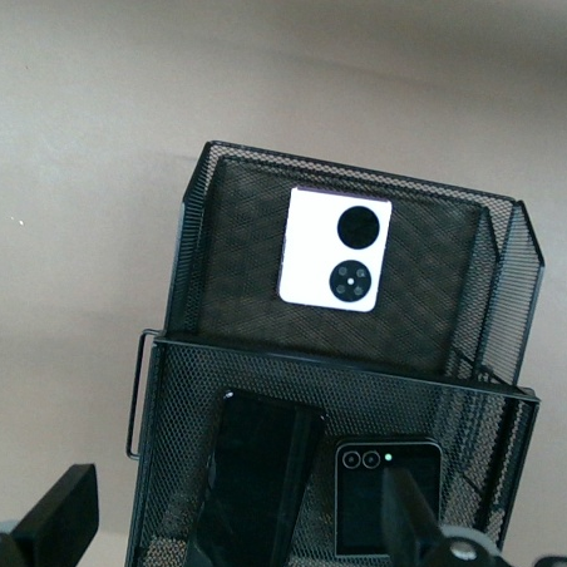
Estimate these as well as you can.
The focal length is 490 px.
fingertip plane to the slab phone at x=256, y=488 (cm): 15.3
